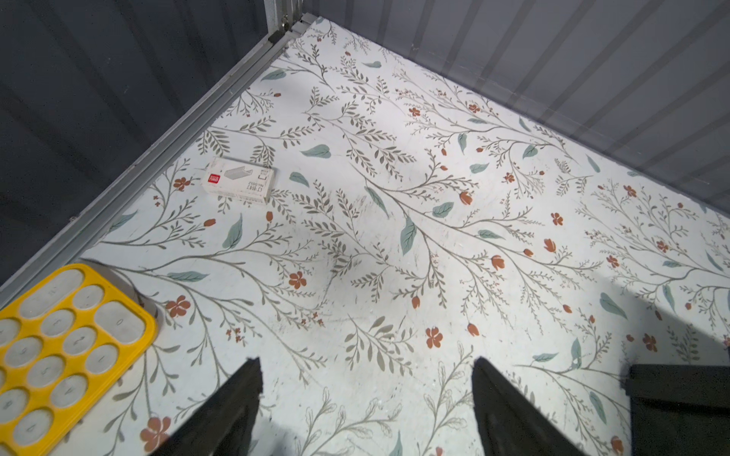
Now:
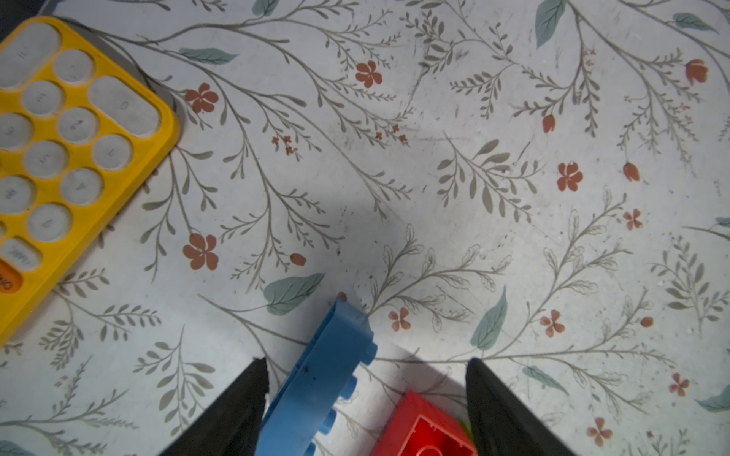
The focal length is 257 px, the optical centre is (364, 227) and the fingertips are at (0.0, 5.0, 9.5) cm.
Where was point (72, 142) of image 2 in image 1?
[71, 355]
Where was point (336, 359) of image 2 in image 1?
out of view
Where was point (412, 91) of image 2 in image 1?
[326, 288]
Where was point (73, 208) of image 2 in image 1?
[57, 411]
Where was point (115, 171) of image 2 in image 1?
[100, 374]
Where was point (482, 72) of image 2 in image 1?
[371, 272]
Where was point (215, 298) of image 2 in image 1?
out of view
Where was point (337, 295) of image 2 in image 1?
out of view
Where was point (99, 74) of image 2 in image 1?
[106, 300]
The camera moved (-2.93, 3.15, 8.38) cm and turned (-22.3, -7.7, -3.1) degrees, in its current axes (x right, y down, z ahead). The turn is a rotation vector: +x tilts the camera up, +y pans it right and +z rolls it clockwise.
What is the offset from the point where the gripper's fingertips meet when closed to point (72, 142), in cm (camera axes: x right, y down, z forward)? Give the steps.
Match in image 1: (71, 355)
Lens distortion: small
Without the rotation = (71, 355) rotated by (22.3, 7.7, 3.1) degrees = (157, 226)
Shift in x = 157 - 72 = 85 px
Pixels from centre = 157 - 364 = -207 px
Depth = (focal length * move right - pixels from centre * move ahead) / shift = (257 * (-2.93) - (-207) * 8.38) / 85 = (-753.01 - (-1734.66)) / 85 = 981.65 / 85 = 11.5 cm
Right of the camera: about -13.1 cm
Down from the camera: about -3.6 cm
Offset = (right, down, depth) - fingertips = (-13.1, -3.6, 11.5) - (0.0, 5.0, 9.5) = (-13.1, -8.6, 2.0) cm
Between the fingers? no
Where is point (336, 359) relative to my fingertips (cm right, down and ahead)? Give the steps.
Match in image 1: out of view, so can't triangulate
Estimated depth: about 10.7 cm
Right of the camera: about -1.2 cm
Down from the camera: about 5.2 cm
Offset = (right, down, depth) - fingertips = (-1.2, 5.2, 10.7) - (0.0, 5.0, 9.5) = (-1.2, 0.2, 1.2) cm
Between the fingers? maybe
